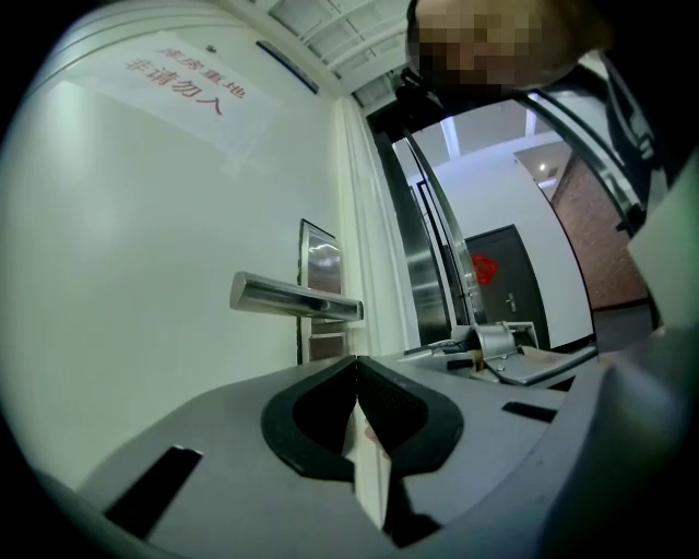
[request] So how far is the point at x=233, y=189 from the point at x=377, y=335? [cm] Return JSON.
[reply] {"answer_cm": 26.7}
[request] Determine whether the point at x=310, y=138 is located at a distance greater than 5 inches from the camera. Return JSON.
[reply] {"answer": true}
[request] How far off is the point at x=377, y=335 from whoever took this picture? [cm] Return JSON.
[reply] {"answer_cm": 24.0}
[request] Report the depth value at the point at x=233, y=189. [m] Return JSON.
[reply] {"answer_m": 0.144}
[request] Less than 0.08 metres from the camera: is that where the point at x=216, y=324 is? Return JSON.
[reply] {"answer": false}
